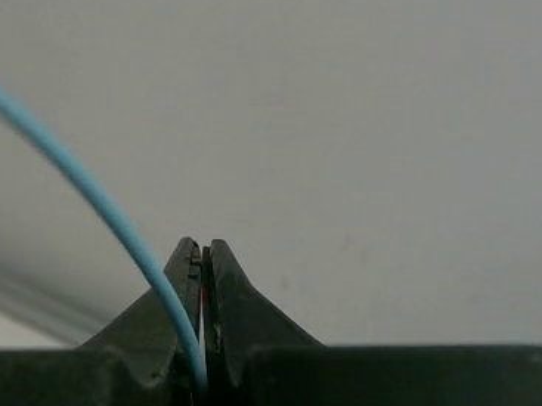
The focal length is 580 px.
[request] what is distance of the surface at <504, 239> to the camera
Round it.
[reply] Roughly 0.54 metres.
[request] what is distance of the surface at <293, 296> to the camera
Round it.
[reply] Roughly 0.62 metres.
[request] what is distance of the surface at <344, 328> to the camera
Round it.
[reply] Roughly 0.63 metres.
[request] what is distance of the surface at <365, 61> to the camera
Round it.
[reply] Roughly 0.48 metres.
